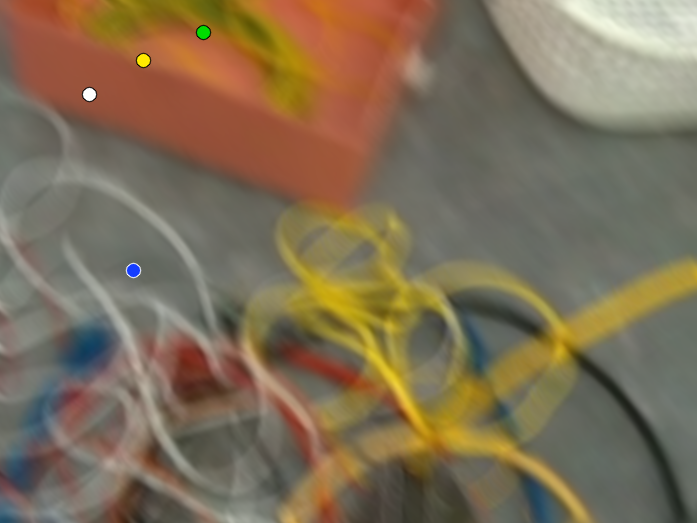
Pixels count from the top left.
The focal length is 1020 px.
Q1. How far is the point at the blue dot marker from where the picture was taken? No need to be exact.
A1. That's 507 mm.

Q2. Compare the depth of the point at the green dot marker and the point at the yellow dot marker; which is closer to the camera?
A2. I'd say the point at the yellow dot marker.

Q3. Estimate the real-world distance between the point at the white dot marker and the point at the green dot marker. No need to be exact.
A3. I'd say 97 mm.

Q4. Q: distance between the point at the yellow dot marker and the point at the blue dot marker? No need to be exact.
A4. Straight line: 101 mm.

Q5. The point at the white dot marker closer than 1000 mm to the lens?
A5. Yes.

